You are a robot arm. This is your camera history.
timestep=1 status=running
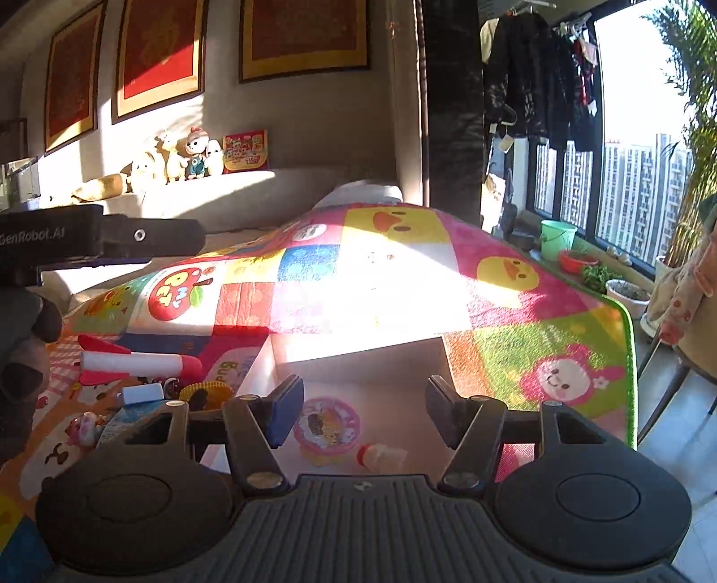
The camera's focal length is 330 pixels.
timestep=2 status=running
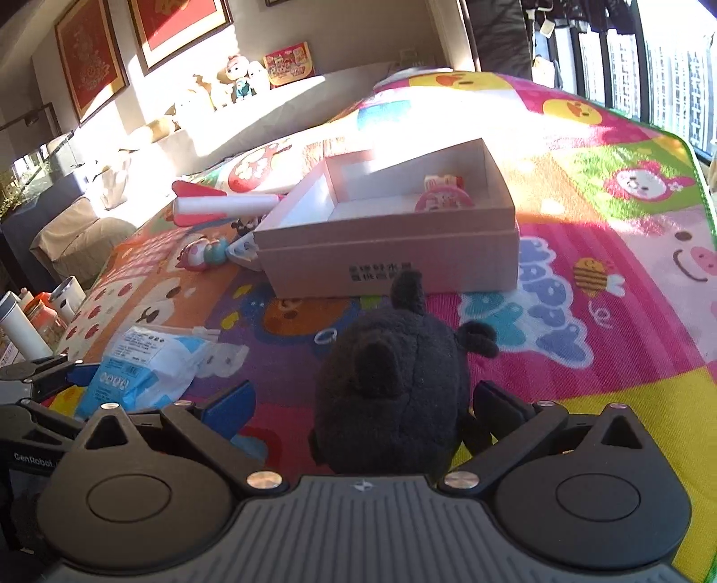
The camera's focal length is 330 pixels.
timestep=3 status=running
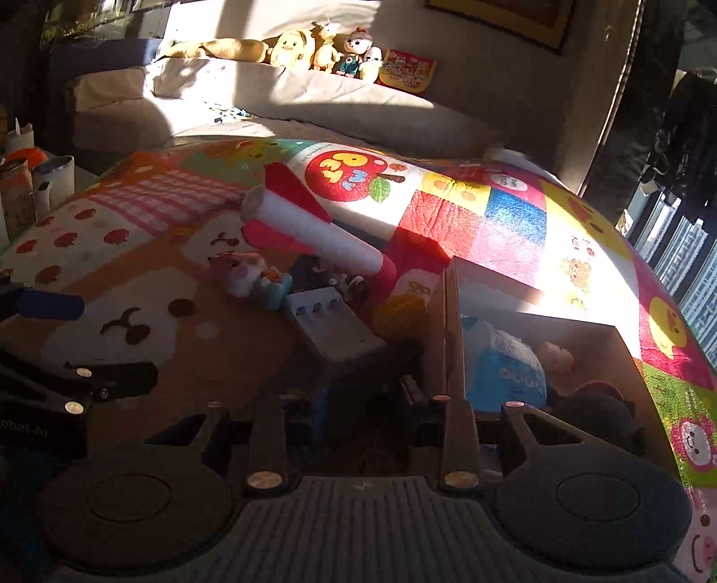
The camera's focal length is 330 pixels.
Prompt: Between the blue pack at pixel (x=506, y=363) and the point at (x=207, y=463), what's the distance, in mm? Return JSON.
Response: {"answer_mm": 209}

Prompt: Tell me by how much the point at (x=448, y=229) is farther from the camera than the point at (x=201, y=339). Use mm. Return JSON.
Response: {"answer_mm": 204}

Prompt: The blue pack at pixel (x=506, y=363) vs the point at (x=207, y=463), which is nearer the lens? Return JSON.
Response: {"answer": "point at (x=207, y=463)"}

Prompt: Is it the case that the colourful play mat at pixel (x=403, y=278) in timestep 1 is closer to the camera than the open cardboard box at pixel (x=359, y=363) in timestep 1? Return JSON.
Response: {"answer": false}

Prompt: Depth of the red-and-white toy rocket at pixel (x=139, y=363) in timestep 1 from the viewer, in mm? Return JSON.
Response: {"answer_mm": 326}

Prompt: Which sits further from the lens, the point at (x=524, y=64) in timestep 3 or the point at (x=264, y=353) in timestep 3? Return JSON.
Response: {"answer": "point at (x=524, y=64) in timestep 3"}

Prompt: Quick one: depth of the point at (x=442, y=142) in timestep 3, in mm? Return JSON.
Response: {"answer_mm": 1277}

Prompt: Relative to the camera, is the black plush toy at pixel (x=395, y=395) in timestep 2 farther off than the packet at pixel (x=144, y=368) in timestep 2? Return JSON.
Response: {"answer": false}

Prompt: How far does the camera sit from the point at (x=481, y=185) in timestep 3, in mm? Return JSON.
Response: {"answer_mm": 482}

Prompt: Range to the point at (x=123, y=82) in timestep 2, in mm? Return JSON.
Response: {"answer_mm": 1479}

